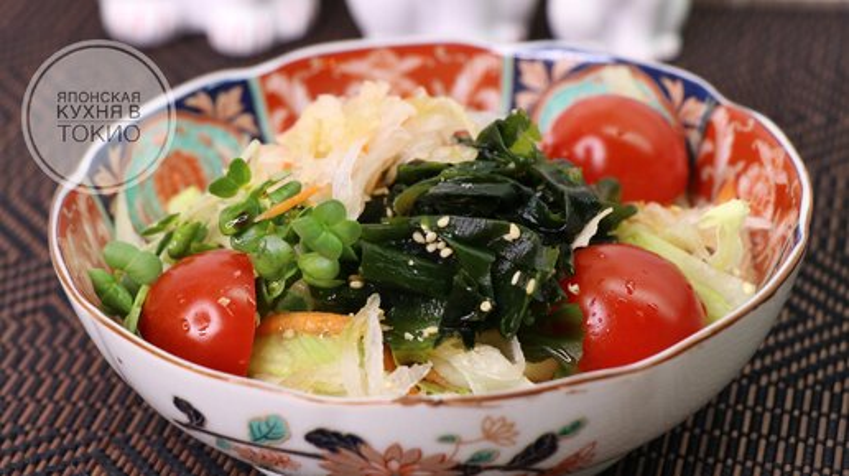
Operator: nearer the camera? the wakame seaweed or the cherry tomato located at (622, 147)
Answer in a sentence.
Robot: Of the wakame seaweed and the cherry tomato located at (622, 147), the one in front from the camera's view is the wakame seaweed.
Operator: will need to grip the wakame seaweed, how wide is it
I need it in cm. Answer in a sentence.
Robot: The physical width of the wakame seaweed comes out to 5.2 centimetres.
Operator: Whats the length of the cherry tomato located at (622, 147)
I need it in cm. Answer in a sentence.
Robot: The estimate for the length of the cherry tomato located at (622, 147) is 3.3 centimetres.
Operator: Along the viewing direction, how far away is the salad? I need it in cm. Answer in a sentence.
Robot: Looking through the camera, the salad is about 29.8 centimetres away.
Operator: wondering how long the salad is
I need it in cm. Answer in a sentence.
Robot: The longest visible dimension of the salad is 12.6 centimetres.
